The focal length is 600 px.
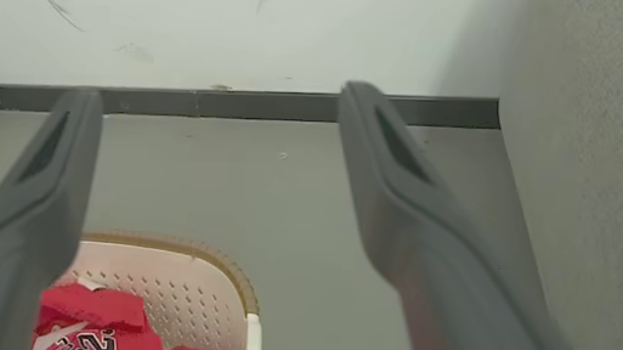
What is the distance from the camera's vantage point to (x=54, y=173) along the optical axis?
0.083 m

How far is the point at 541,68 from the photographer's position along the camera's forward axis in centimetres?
49.5

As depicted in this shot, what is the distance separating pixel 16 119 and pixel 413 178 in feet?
2.762

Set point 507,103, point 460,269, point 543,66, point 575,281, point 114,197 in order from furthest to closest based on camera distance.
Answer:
point 114,197, point 507,103, point 543,66, point 575,281, point 460,269

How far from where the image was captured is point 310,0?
0.654 meters

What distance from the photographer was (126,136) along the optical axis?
2.570 ft

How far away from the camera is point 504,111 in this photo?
0.609 meters

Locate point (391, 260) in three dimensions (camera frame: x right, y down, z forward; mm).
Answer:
(11, 11, 89)

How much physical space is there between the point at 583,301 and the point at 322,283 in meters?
0.280

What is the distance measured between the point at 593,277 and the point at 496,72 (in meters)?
0.361

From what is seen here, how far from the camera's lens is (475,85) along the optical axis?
0.733m

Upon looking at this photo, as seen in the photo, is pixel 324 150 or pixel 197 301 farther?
pixel 324 150

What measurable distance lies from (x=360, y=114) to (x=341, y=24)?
1.958 feet

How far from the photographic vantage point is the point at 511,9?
649 mm

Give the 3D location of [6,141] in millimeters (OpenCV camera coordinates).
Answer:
(-418, -41, 777)

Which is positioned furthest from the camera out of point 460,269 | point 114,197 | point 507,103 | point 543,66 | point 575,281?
point 114,197

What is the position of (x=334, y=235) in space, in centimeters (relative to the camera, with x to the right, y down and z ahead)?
(2.4, 6.4, 68.7)

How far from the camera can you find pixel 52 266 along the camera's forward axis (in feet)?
0.271

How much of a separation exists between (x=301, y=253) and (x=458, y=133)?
26.0cm

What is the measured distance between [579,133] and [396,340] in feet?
0.901

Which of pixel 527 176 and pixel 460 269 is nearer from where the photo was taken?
pixel 460 269

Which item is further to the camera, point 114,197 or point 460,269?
point 114,197

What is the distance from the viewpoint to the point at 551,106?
0.472 metres
